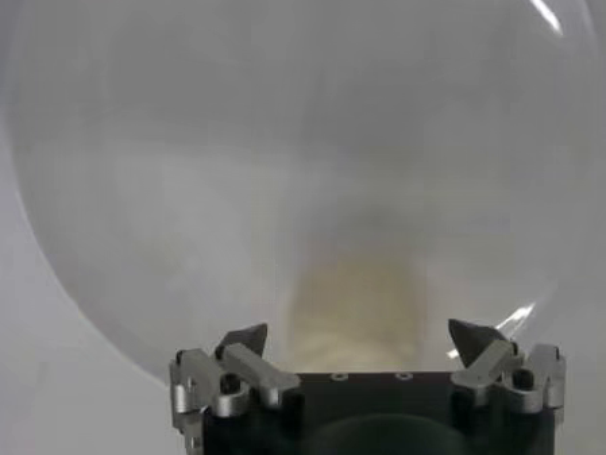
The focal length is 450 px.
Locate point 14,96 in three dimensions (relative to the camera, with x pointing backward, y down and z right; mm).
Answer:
(-219, -61, -135)

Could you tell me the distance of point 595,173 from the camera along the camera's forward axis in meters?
0.271

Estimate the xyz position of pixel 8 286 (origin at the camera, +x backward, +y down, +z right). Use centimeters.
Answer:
(-25.2, 3.2, -15.8)

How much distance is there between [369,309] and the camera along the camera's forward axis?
0.269 m

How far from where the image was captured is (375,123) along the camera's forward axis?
0.250m

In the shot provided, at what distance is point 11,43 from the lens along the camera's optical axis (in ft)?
0.765

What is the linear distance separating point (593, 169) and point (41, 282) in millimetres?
334

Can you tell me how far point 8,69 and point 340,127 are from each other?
0.560 feet

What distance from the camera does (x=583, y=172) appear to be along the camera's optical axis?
10.06 inches

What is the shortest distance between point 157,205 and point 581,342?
0.294 m

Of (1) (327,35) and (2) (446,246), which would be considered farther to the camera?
(2) (446,246)

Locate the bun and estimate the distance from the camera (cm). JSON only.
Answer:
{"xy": [358, 304], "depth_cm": 26.8}

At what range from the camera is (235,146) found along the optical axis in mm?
246

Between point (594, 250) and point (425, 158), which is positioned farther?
point (594, 250)

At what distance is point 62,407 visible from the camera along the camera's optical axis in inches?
10.44

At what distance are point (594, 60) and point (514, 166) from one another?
0.275 ft

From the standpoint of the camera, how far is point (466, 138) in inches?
9.97
